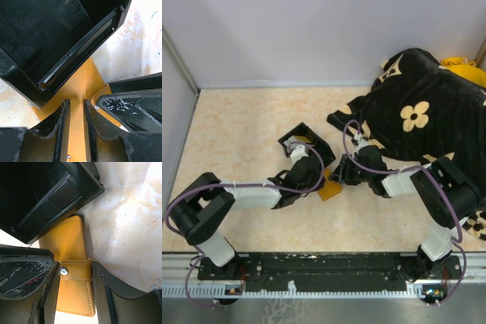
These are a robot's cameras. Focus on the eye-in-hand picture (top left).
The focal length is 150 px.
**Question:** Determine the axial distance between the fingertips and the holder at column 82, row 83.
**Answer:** It's 0.020 meters.

